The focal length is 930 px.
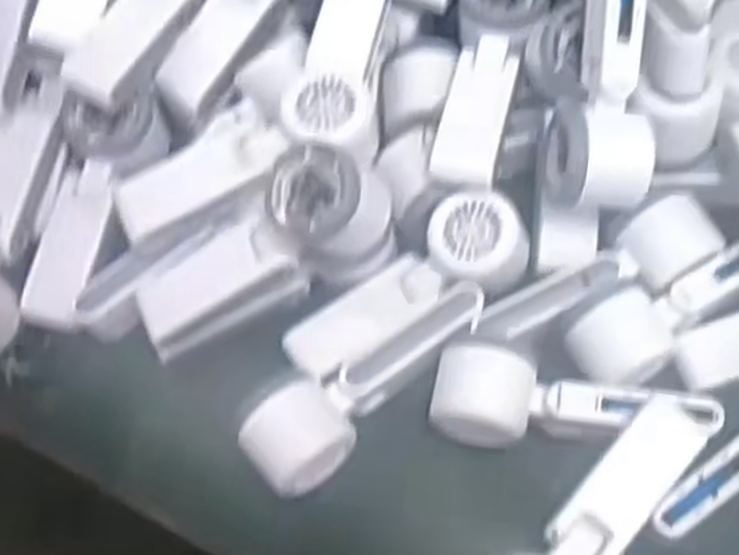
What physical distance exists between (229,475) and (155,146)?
0.745 feet

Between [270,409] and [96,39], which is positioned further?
[96,39]

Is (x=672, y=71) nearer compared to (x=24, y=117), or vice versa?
(x=672, y=71)

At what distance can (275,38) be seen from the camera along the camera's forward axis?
2.070 ft

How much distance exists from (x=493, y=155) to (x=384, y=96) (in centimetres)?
10.4

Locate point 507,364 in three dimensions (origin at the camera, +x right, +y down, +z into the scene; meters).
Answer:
(0.081, 0.051, 0.540)

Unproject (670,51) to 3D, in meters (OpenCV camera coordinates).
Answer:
(0.174, -0.129, 0.536)

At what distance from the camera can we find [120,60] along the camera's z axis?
2.080ft

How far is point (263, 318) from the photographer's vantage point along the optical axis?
0.603 m

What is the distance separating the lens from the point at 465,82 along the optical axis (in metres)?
0.596

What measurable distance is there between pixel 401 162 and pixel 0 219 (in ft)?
0.832

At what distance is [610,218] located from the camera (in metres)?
0.581

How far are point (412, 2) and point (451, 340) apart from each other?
0.227 meters

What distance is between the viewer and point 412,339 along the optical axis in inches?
21.83

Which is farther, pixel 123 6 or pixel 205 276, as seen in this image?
pixel 123 6

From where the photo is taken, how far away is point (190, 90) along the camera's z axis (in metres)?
0.653

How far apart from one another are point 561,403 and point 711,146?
0.631 feet

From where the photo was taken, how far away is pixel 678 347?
0.564 metres

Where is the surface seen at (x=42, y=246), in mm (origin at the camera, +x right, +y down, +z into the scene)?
(-207, -18, 617)

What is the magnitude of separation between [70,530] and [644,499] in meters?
0.943

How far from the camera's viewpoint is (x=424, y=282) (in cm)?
58.2
